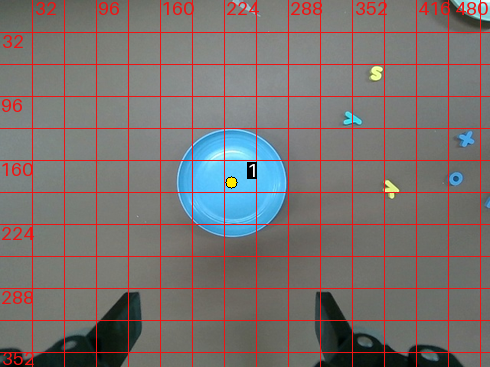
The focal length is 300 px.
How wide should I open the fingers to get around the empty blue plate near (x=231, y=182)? ~19.7 cm
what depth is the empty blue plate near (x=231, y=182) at ~55.2 cm
